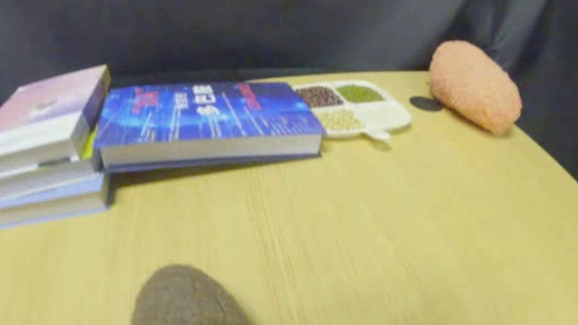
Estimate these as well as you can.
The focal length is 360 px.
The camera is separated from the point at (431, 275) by 30.5 centimetres.
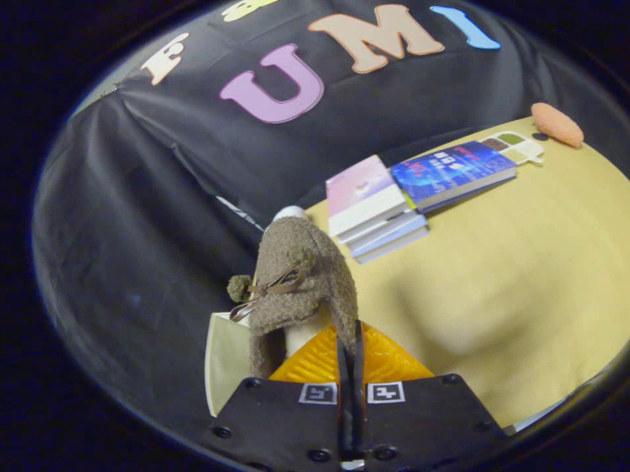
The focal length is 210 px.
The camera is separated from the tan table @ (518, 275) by 21.3 centimetres.
